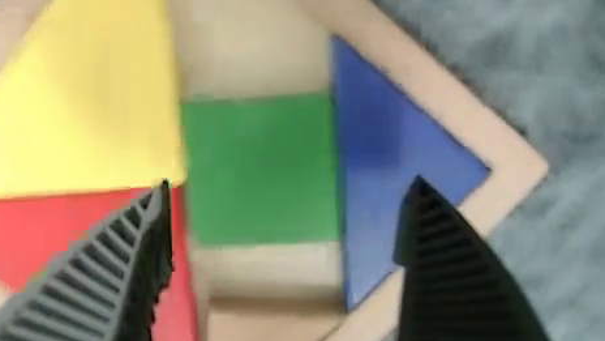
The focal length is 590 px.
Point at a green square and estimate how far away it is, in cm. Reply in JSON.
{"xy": [262, 154], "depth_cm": 13.0}
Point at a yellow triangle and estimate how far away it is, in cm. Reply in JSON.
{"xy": [80, 113], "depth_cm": 13.2}
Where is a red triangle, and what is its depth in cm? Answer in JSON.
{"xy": [9, 237], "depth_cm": 14.2}
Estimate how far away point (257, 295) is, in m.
0.143
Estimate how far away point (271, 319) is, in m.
0.143
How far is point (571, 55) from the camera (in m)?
0.125
